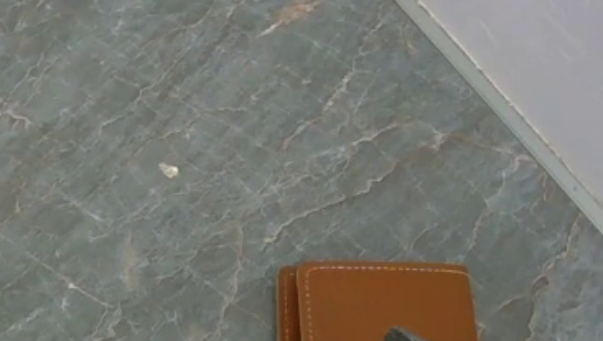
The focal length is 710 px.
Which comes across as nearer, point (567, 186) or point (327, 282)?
point (327, 282)

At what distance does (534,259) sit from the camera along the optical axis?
1.070 feet

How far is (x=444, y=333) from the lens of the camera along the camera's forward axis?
28.6cm

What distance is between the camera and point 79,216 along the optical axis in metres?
0.31

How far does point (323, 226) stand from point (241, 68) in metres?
0.10

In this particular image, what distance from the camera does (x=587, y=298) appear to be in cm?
31.9

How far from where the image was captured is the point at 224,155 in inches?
13.23

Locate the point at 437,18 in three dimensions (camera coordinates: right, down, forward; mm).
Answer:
(72, -82, 426)

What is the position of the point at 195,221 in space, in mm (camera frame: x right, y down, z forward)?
(-48, 23, 316)

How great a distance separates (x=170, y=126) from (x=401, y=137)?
0.357ft

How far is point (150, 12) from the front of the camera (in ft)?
1.24

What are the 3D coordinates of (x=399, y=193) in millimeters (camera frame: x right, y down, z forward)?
(42, 11, 336)

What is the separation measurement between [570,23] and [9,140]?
0.26 m

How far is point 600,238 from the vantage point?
1.100 feet

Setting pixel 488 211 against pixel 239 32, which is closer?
pixel 488 211

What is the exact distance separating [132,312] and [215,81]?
0.413 ft

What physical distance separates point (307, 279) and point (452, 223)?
8.0 cm

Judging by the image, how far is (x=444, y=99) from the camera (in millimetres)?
367

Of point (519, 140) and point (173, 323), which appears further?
point (519, 140)

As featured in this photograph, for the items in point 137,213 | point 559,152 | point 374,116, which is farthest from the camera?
point 559,152

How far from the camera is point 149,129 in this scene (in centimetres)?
33.9

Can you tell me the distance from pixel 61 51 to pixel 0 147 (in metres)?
0.06

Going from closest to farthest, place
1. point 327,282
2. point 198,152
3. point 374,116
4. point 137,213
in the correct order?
point 327,282, point 137,213, point 198,152, point 374,116
